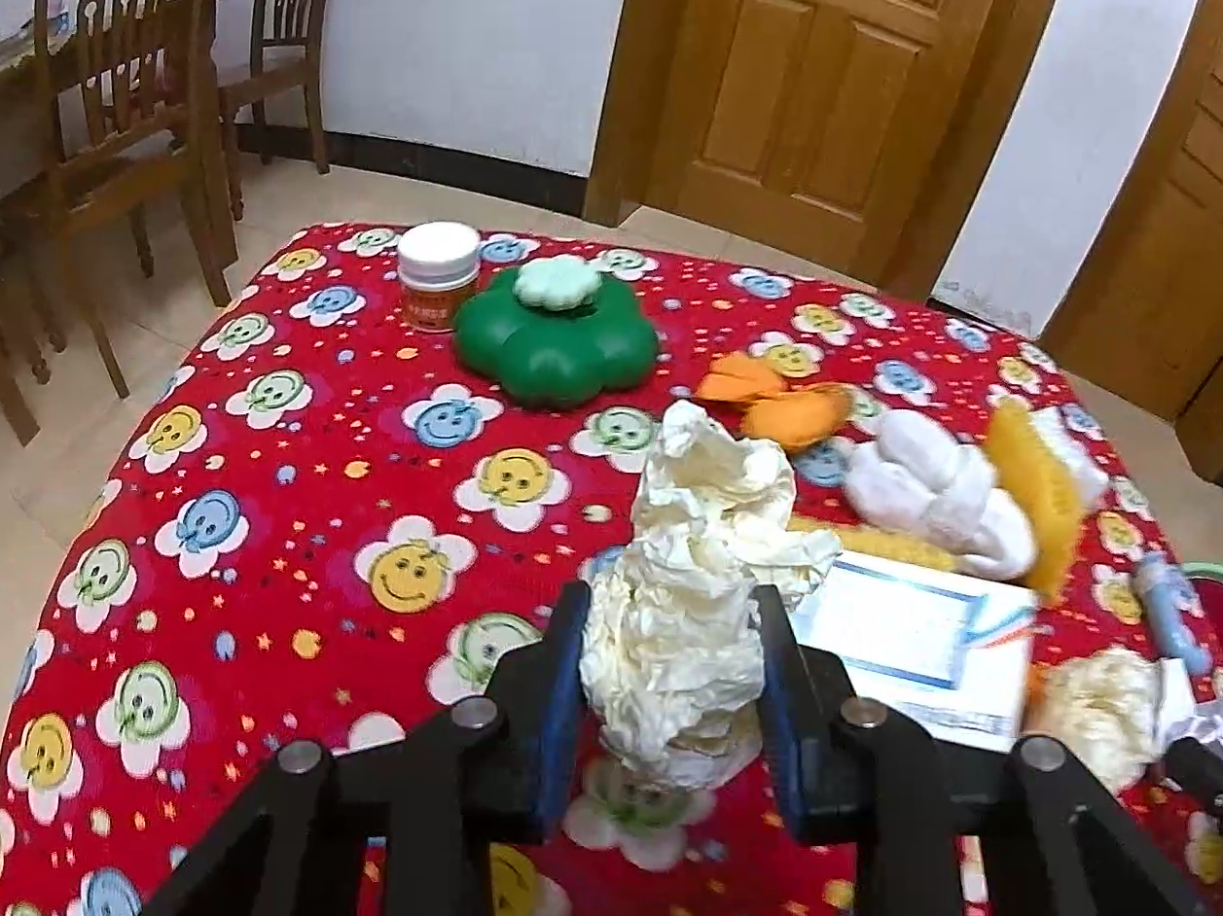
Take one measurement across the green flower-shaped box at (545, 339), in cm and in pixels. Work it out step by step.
True size ~ 9.2 cm
Edges: (454, 334), (657, 347)
Apparent size = sqrt((657 - 454)**2 + (347 - 334)**2) = 203 px
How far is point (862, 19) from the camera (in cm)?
122.7
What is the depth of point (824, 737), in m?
0.073
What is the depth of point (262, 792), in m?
0.052
